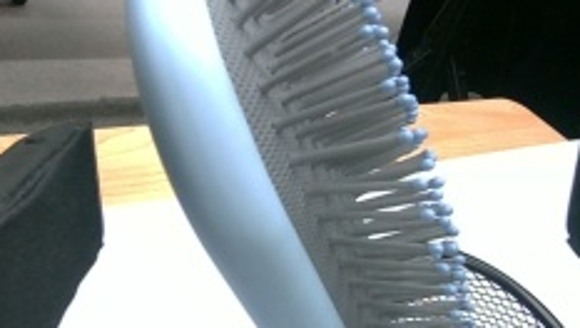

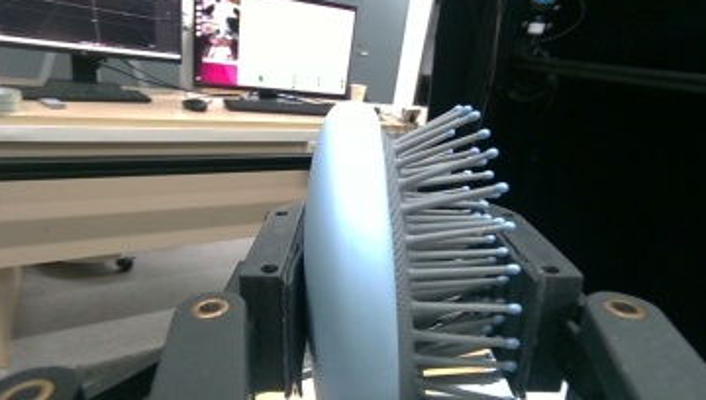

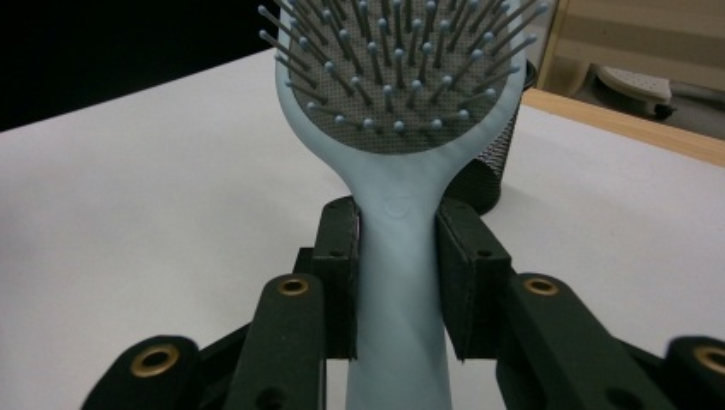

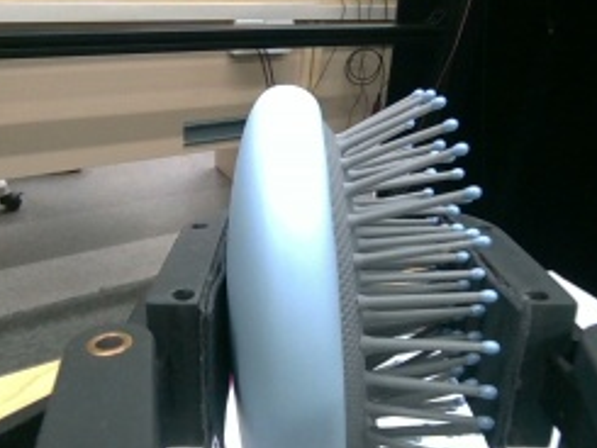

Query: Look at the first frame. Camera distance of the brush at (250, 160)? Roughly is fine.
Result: 3 inches
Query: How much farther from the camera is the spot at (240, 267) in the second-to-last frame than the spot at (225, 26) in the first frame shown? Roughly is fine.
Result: 7 inches
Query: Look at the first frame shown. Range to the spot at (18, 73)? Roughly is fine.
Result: 55 inches
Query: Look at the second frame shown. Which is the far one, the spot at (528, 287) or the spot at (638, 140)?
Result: the spot at (638, 140)
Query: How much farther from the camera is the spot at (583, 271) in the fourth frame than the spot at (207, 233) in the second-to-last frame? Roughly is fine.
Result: 41 inches
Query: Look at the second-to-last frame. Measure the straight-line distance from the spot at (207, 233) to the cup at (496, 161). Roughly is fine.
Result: 8 inches
